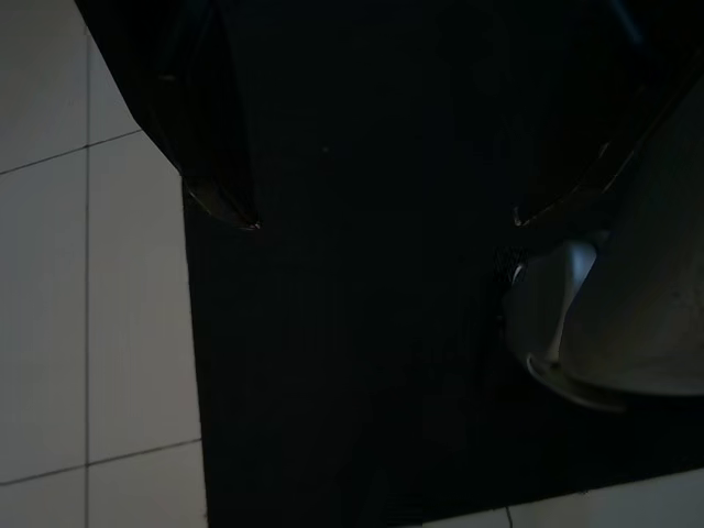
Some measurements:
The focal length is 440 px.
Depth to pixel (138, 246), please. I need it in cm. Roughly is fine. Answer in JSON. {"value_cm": 44}
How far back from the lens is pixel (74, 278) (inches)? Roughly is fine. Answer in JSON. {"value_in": 18}
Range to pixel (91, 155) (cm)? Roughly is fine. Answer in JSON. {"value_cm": 49}
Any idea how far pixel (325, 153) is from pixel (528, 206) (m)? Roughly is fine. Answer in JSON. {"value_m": 0.35}
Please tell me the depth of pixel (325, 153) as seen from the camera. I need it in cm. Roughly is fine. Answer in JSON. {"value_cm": 43}
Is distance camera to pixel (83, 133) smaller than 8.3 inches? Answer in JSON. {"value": false}
